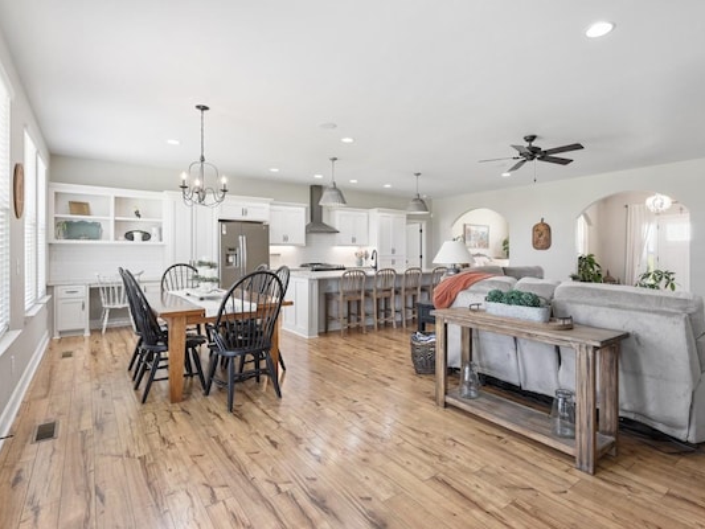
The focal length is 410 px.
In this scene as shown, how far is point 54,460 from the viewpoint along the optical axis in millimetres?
2378

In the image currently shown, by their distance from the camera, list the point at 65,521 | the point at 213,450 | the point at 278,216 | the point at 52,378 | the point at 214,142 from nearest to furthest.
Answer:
the point at 65,521, the point at 213,450, the point at 52,378, the point at 214,142, the point at 278,216

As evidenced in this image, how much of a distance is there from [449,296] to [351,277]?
8.56ft

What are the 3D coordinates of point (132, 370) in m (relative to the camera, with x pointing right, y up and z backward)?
(-2.14, -1.04, -4.14)

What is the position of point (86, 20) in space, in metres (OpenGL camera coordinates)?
(-1.62, 1.50, -2.61)

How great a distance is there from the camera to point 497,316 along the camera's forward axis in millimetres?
2602

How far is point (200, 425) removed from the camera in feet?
9.18

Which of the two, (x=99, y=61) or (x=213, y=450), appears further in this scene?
(x=99, y=61)

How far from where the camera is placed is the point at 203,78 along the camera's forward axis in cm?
340

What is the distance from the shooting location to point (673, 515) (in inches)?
66.8

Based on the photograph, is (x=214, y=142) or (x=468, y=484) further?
(x=214, y=142)

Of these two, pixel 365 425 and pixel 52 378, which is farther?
pixel 52 378

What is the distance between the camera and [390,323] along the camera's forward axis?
21.3 ft

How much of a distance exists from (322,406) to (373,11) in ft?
8.76

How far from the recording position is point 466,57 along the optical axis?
2923mm

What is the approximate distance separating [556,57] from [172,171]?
6.20 meters

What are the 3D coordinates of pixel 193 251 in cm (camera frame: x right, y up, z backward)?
(-257, 21, -684)

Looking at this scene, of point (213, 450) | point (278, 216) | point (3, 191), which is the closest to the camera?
point (213, 450)

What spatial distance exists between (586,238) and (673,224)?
173cm

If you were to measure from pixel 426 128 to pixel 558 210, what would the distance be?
449 centimetres

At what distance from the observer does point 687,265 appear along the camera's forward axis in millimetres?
8225

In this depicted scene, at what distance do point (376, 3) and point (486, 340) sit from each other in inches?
96.7

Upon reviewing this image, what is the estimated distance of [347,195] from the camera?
932 cm
